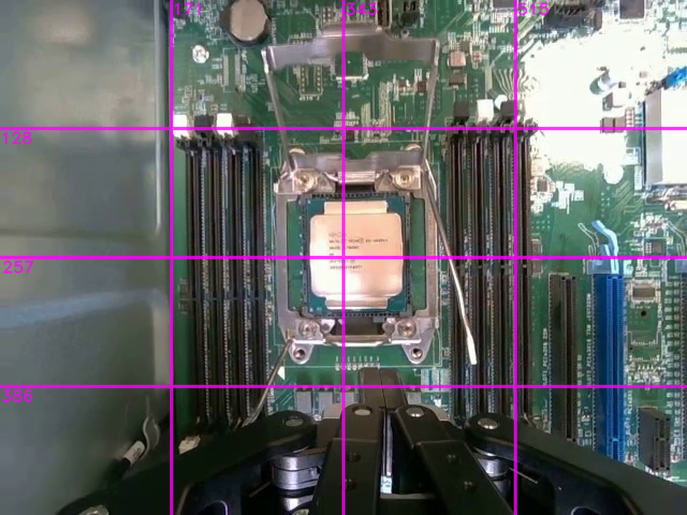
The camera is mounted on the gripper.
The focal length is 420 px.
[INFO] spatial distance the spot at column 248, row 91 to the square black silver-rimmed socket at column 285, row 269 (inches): 3.5
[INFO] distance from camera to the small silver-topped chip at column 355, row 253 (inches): 7.6
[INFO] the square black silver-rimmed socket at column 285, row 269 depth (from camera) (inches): 7.9
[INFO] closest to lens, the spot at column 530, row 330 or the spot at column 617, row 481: spot at column 617, row 481
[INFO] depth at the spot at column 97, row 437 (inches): 6.3
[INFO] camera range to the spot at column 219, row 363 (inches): 8.0
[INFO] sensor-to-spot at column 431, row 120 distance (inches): 7.8
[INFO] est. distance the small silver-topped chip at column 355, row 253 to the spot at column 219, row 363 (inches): 3.4
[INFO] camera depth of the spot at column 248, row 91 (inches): 8.0
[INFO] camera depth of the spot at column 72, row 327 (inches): 5.6
